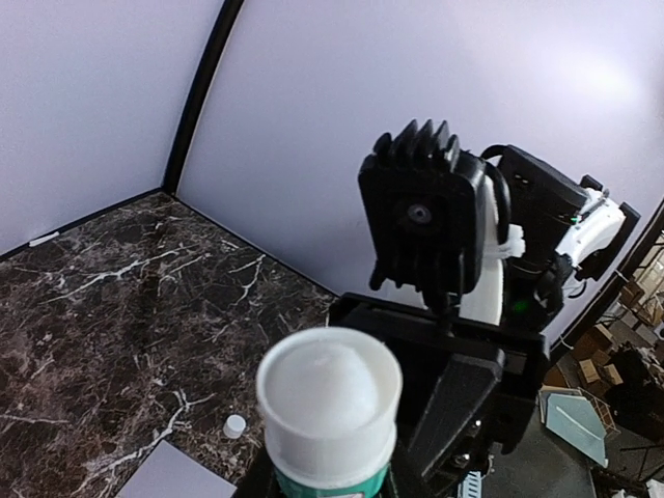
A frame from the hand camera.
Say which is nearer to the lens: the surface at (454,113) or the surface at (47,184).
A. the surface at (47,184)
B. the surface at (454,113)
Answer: A
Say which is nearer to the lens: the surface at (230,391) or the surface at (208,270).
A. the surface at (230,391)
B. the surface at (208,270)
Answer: A
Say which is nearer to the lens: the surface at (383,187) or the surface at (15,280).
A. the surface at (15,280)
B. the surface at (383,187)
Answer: B
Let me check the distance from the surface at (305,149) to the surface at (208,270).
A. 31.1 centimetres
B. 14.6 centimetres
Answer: A
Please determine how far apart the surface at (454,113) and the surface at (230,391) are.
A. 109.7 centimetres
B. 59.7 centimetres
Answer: B
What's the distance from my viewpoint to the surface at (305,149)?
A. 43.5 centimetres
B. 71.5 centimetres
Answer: B
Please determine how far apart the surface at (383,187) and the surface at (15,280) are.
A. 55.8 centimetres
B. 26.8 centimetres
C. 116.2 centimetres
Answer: A
